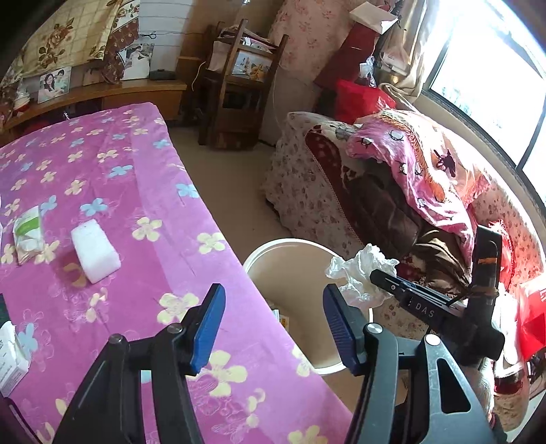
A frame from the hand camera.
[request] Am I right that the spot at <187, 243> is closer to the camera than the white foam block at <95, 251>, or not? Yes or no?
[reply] no
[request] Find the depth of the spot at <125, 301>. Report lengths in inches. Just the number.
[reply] 6.2
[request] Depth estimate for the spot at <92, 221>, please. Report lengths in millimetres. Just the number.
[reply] 162
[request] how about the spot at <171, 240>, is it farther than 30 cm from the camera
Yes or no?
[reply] no
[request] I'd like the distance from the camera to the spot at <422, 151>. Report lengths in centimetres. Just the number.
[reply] 52.3
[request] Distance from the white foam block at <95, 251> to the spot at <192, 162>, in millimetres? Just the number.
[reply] 1123
